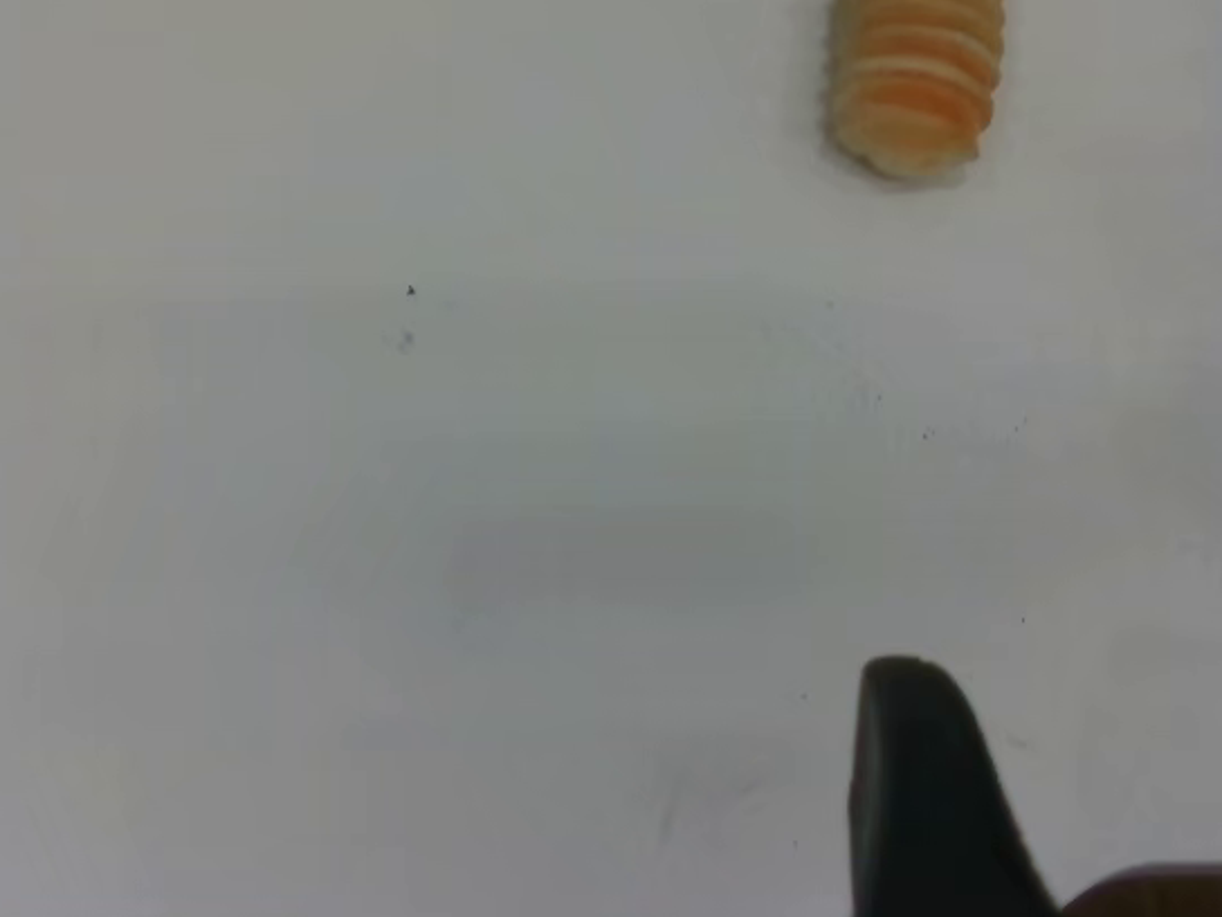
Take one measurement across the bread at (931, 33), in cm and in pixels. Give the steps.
Actual size ≈ 6.5 cm
Edges: (831, 31), (1003, 36)
Apparent size = √((1003 − 831)² + (36 − 31)²) = 172 px
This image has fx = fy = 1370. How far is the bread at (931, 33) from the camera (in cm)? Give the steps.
Depth = focal length × actual size ÷ apparent size = 1370 × 6.5 ÷ 172 = 51.8 cm
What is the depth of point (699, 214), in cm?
52.8
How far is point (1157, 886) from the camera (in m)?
0.416
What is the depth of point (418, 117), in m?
0.552
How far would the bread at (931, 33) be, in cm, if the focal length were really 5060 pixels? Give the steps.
Depth = focal length × actual size ÷ apparent size = 5060 × 6.5 ÷ 172 = 191.2 cm
